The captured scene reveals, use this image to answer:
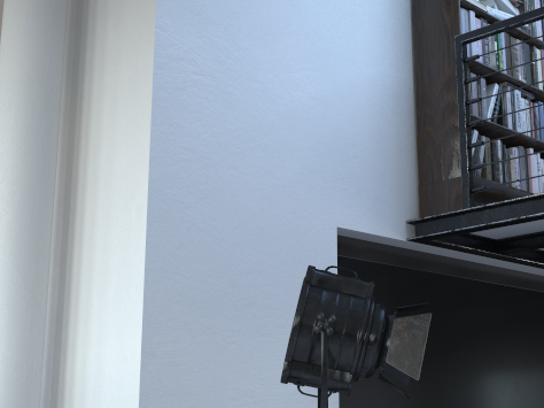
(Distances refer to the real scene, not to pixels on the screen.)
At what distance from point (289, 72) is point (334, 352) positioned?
59.5 inches

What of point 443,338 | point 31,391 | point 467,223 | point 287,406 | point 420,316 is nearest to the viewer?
point 420,316

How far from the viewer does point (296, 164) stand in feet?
13.9

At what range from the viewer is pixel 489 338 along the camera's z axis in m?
5.16

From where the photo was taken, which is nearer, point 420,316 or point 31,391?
point 420,316

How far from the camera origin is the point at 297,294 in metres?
4.11

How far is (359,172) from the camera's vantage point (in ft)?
14.8

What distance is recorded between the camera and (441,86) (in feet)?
15.6

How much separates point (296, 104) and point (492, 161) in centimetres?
109

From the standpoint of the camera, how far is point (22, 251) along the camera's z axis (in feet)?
12.4

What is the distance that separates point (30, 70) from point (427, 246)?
6.44ft

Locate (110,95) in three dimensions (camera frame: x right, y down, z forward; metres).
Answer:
(-0.61, -0.41, 3.96)

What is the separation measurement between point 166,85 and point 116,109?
0.23 metres

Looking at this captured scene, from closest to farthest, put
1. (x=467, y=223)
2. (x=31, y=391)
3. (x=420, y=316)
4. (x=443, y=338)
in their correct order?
(x=420, y=316) → (x=31, y=391) → (x=467, y=223) → (x=443, y=338)

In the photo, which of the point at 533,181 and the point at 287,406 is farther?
the point at 533,181

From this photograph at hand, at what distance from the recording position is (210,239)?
3843 mm

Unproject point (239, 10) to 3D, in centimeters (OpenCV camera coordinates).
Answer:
(-13, -78, 415)

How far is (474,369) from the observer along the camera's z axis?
5030mm

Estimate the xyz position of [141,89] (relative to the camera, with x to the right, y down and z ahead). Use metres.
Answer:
(-0.48, -0.43, 3.82)

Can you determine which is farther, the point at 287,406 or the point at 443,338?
the point at 443,338

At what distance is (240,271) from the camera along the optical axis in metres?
3.92

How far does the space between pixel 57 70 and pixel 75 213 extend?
0.55m

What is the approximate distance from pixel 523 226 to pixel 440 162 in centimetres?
51
